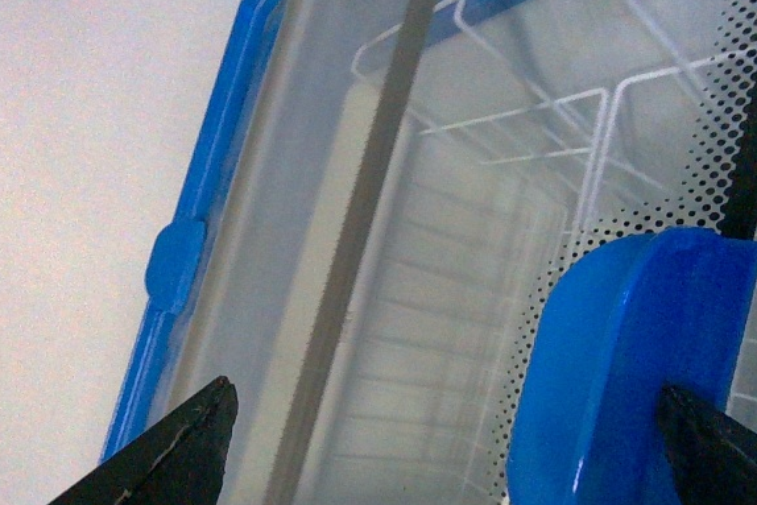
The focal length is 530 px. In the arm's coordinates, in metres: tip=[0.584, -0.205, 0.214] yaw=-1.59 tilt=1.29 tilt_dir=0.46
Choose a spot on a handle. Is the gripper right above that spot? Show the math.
Handle: pixel (636, 402)
Where the gripper would land: (503, 416)
Gap right in the image ≈ 0.024 m
Gap up in the image ≈ -0.002 m
Image right, in the arm's axes = (cos(yaw), sin(yaw)) = (cos(-1.59), sin(-1.59)) = (-0.019, -1.000)
Image up, in the arm's axes = (-sin(yaw), cos(yaw)) = (1.000, -0.019)
Move = gap right · image right + gap up · image up = 0.024 · (-0.019, -1.000) + (-0.002) · (1.000, -0.019) = (-0.002, -0.024) m
Goal = tip + move = (0.584, -0.205) + (-0.002, -0.024) = (0.582, -0.229) m
Distance to move = √((-0.002)² + (-0.024)²) = 0.024 m
Lined up (within 0.02 m)? 0.024 ≥ 0.02, so no
